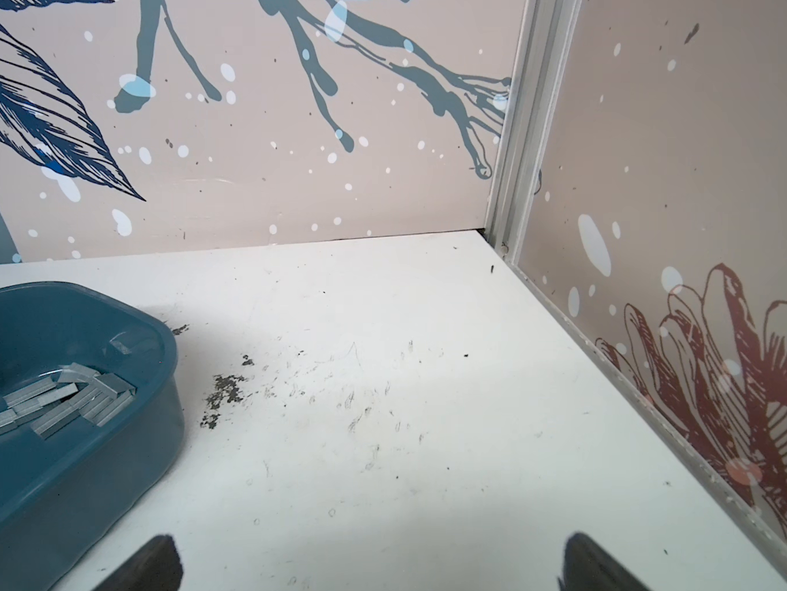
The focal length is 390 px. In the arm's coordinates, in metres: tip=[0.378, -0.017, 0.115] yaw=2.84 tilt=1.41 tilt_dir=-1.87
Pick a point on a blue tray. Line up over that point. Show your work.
Blue tray: at (119, 470)
Spot straight below the gripper: below the image
Error right in the image ≈ -0.116 m
Error up in the image ≈ 0.066 m
Image right, in the arm's axes = (cos(yaw), sin(yaw)) = (cos(2.84), sin(2.84)) = (-0.955, 0.297)
Image up, in the arm's axes = (-sin(yaw), cos(yaw)) = (-0.297, -0.955)
Move = error right × image right + error up × image up = -0.116 × (-0.955, 0.297) + 0.066 × (-0.297, -0.955) = (0.091, -0.097) m
New position = tip + move = (0.378, -0.017) + (0.091, -0.097) = (0.469, -0.114) m
Distance to move = √(0.091² + (-0.097)²) = 0.133 m
Lined up to begin with (within 0.02 m)? 0.133 ≥ 0.02, so no
